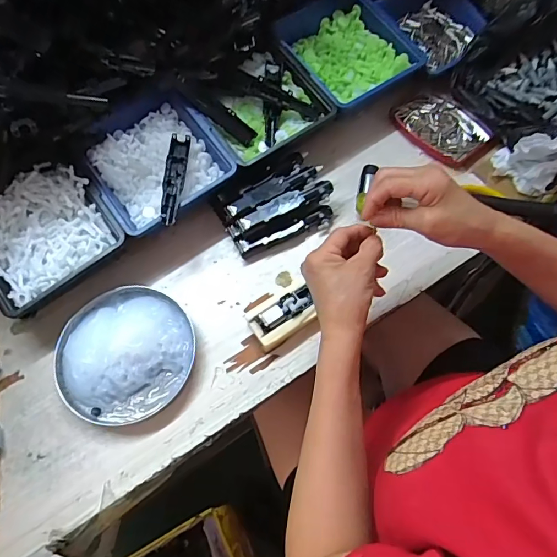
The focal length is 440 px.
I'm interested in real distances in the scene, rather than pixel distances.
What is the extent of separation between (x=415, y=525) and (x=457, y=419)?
9.8cm

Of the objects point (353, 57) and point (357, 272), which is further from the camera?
point (353, 57)

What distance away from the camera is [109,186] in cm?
51.9

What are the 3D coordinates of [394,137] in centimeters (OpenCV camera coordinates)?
(15.3, -18.7, 58.0)

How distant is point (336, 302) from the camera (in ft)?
1.201

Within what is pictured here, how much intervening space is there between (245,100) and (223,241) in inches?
7.18

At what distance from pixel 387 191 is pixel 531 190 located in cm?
25.7

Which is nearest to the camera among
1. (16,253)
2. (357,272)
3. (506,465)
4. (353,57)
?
(506,465)

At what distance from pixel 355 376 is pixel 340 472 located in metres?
0.075

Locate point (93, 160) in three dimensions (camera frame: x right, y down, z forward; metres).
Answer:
(-0.219, -0.140, 0.520)

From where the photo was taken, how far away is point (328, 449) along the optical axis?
1.142ft

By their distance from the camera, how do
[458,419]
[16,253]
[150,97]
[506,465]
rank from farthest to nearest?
1. [150,97]
2. [16,253]
3. [458,419]
4. [506,465]

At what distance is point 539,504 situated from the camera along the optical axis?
199 mm

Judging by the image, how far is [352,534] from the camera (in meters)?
0.325

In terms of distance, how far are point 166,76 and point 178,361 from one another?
32.6 cm

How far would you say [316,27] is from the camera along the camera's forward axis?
59.4 cm

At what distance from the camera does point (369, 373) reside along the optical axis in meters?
0.917

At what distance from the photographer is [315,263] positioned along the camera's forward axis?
378 millimetres

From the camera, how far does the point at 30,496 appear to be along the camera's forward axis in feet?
1.387

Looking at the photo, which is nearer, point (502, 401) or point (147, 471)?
point (502, 401)

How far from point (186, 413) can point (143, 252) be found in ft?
0.664

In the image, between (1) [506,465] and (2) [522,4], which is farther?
(2) [522,4]

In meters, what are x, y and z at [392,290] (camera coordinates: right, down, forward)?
(0.128, 0.013, 0.490)
